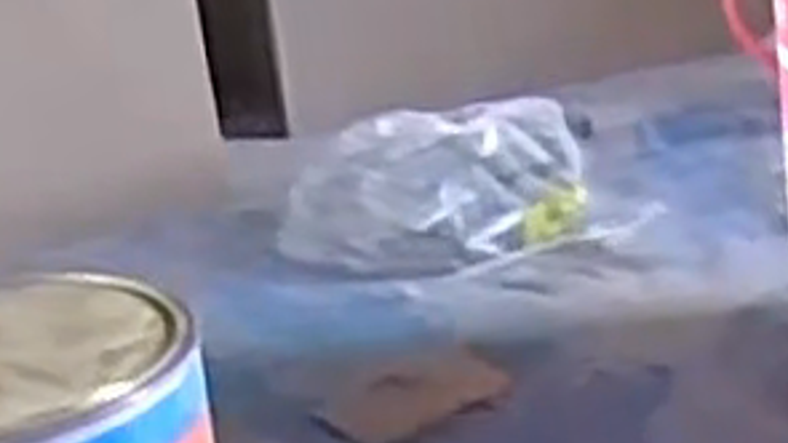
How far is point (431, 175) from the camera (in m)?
1.294
